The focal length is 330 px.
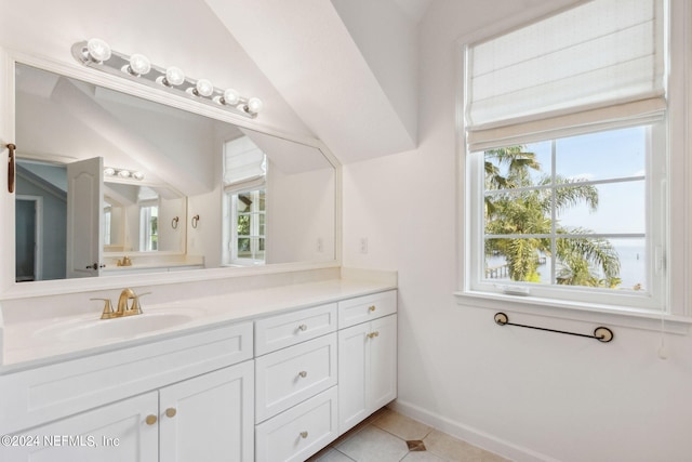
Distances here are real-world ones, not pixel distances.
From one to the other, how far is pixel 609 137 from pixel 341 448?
2.05m

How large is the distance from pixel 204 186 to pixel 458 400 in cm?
188

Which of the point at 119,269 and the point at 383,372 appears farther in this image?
the point at 383,372

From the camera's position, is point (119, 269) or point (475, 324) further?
point (475, 324)

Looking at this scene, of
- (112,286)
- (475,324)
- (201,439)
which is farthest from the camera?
(475,324)

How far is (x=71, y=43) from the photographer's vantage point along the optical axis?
1339mm

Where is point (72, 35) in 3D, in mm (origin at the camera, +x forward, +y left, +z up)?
(1344, 1098, 787)

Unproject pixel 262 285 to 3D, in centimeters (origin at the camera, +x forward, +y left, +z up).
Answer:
(203, 51, -33)

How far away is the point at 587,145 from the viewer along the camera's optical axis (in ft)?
5.28

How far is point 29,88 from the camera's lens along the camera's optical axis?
1256 mm

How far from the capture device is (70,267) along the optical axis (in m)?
1.35

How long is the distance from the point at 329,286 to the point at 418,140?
106 cm

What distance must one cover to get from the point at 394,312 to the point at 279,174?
1.15m

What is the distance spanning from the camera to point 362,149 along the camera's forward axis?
2.22m

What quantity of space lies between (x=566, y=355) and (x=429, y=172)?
1.16 m

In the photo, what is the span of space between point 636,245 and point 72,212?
2.42 m

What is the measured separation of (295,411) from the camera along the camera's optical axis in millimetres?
1528

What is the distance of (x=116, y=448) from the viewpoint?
1013mm

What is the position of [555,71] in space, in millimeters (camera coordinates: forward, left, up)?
(1624, -1017, 773)

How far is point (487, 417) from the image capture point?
1809 mm

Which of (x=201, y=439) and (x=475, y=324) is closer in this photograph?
(x=201, y=439)

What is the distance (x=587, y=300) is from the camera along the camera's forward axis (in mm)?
1566

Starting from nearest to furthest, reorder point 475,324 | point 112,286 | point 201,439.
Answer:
point 201,439, point 112,286, point 475,324
